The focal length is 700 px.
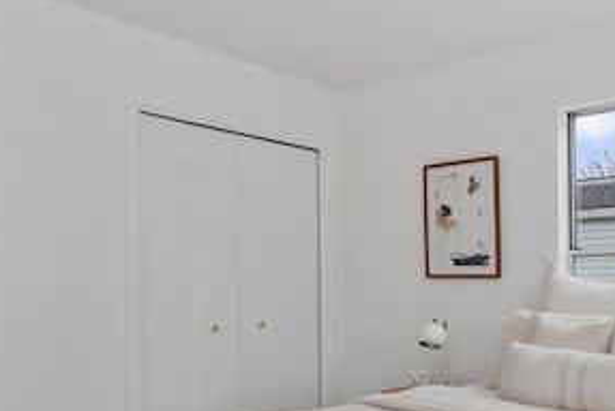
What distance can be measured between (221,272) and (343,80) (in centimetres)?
142

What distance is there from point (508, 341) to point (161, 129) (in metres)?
2.13

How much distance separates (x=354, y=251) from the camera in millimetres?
4568

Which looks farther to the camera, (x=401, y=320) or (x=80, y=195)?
(x=401, y=320)

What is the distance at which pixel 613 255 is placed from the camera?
330 centimetres

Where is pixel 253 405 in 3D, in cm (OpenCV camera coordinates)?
(-31, 118, 413)

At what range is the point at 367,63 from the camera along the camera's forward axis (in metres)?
4.16

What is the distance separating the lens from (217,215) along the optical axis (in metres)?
4.10

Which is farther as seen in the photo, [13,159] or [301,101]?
[301,101]

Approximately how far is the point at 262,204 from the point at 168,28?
1.08m

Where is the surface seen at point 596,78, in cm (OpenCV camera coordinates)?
(142, -63, 335)

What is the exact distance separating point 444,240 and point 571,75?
1.14 metres

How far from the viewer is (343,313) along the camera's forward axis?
460 cm

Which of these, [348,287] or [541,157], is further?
[348,287]

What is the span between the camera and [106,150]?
3.66m

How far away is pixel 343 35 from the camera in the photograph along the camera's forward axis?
3.74m

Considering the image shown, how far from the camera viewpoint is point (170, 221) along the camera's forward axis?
12.8 feet

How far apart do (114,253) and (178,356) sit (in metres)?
0.65

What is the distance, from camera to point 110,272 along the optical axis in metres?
3.59

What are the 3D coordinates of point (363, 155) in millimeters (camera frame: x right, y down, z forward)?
(374, -314, 4580)

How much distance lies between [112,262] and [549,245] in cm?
217
